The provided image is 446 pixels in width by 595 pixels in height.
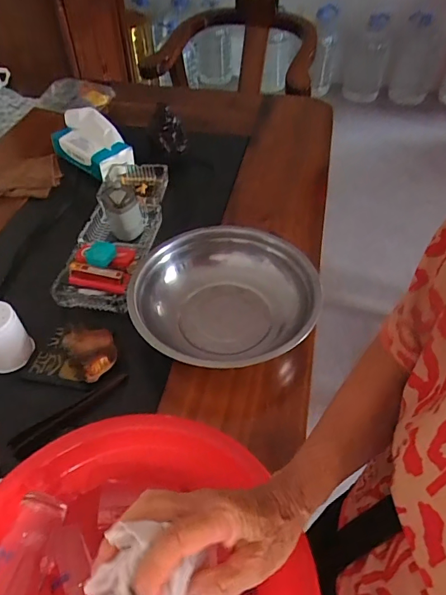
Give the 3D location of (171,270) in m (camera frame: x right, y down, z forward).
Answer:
(-0.078, -0.041, 0.663)

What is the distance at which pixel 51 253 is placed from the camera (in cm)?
78.7

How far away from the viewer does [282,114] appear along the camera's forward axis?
102.0 cm

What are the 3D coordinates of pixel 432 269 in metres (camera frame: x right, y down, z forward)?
(0.160, -0.022, 0.334)

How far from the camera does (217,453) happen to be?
43.0 centimetres

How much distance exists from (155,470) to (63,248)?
486 mm

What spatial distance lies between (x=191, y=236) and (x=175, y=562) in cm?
49.0

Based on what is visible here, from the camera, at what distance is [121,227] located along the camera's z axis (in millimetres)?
768

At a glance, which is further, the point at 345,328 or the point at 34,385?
the point at 345,328

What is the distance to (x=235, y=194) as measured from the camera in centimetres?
85.6

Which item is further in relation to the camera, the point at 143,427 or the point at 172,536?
the point at 143,427

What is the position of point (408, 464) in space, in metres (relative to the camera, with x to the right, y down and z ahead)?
(0.126, 0.113, 0.297)

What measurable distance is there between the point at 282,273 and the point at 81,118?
589 mm

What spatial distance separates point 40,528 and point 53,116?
3.088ft

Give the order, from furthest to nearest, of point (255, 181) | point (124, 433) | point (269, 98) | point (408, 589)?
point (269, 98) → point (255, 181) → point (124, 433) → point (408, 589)

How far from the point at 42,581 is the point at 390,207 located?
2085mm

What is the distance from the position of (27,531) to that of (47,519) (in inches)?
0.76

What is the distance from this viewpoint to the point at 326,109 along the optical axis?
44.26 inches

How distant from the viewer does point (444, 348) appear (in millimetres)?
304

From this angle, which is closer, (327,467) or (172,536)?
(172,536)

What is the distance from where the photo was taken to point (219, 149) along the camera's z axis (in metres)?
1.011

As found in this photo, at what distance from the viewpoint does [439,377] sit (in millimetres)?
312

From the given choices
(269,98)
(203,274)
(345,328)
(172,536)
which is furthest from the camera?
(345,328)
